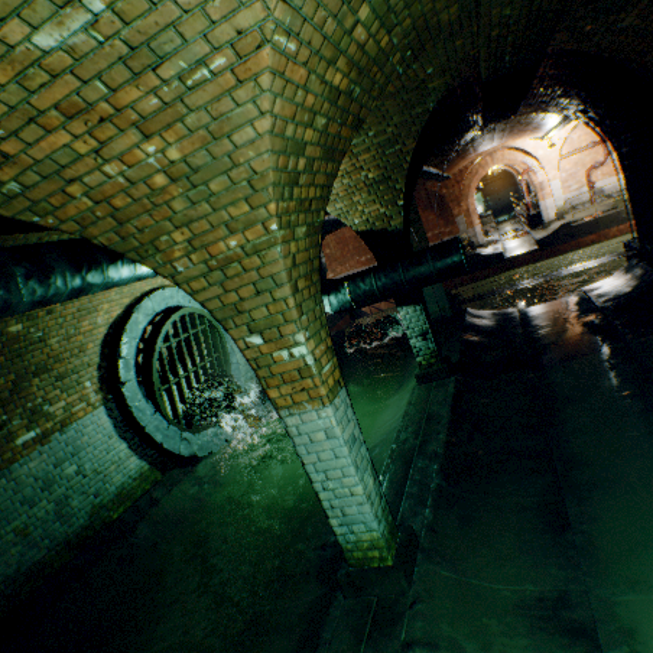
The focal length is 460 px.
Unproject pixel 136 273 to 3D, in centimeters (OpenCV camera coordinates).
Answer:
(-227, -61, 569)

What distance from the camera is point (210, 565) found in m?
6.24

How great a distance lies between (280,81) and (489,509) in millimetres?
4475

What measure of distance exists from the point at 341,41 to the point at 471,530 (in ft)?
14.2

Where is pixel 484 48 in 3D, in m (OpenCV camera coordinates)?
(1.67, -2.89, 5.02)

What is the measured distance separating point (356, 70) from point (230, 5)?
1437mm

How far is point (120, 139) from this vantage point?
2634mm

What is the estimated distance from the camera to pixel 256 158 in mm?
2738

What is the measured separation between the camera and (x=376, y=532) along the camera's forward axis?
151 inches

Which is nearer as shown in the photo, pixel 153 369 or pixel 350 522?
pixel 350 522

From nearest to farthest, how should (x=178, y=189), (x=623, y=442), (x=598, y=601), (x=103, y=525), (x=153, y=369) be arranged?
(x=178, y=189)
(x=598, y=601)
(x=623, y=442)
(x=103, y=525)
(x=153, y=369)

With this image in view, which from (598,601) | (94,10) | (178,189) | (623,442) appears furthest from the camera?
(623,442)

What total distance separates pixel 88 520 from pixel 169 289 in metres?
4.34

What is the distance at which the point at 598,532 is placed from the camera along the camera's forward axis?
4.24m

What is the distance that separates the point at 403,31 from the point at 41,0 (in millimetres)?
2486

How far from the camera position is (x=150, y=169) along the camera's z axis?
9.22ft

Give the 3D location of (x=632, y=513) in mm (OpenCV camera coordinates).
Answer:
(3005, 1846, 4312)

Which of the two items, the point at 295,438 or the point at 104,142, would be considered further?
the point at 295,438

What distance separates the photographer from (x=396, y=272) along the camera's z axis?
25.4ft

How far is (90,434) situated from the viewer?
7314 mm

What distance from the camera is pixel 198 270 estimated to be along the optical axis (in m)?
3.37

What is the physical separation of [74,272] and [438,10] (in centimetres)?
404
